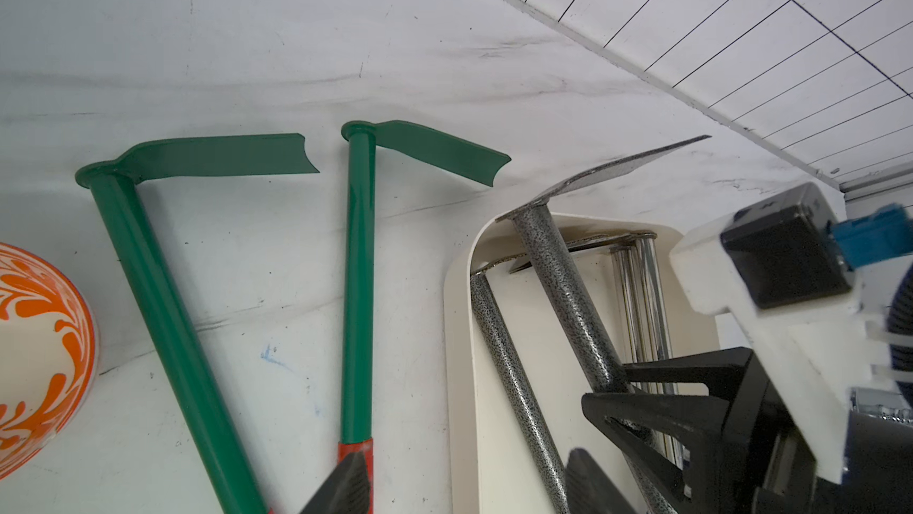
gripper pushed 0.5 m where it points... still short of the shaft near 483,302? No.
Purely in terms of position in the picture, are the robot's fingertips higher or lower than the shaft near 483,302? Lower.
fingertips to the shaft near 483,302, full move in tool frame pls 2.7 cm to the right; 7.6 cm down; 19.3 cm forward.
